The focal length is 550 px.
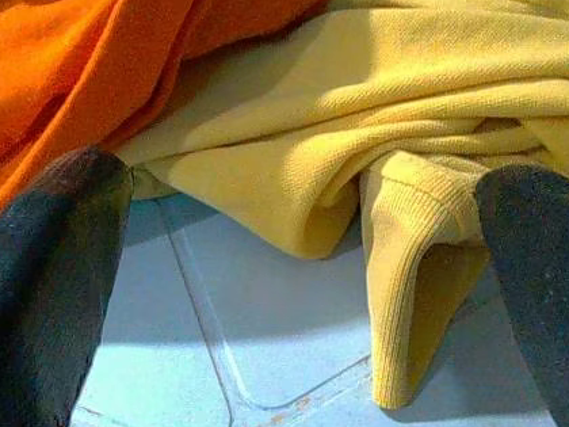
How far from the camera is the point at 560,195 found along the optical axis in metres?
0.083

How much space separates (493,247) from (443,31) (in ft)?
0.334

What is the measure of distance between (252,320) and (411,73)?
91 mm

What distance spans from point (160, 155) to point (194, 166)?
11 mm

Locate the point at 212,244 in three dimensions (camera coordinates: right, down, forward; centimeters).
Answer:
(-2.6, 1.1, 19.3)

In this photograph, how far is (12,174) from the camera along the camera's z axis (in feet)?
0.506

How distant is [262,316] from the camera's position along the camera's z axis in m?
0.175

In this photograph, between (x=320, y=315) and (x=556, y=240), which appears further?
(x=320, y=315)

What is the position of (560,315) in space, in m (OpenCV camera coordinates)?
(0.037, 0.014, 0.078)

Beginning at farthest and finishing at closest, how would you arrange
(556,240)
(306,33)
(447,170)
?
1. (306,33)
2. (447,170)
3. (556,240)

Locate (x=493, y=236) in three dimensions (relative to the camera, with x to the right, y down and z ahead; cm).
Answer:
(3.7, 0.4, 9.9)

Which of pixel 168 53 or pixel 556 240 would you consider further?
pixel 168 53

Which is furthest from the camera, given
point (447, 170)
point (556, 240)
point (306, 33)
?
point (306, 33)

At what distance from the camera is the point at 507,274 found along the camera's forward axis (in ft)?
0.307

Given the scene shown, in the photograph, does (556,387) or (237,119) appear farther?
(237,119)

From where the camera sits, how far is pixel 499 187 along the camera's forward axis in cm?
9.7

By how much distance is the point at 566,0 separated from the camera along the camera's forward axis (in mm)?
179

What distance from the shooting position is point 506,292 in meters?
0.094

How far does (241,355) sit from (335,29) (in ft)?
0.365

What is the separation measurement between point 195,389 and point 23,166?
3.10 inches

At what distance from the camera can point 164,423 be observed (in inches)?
5.92

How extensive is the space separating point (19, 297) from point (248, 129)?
11.8 centimetres

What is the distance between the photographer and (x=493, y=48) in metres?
0.167
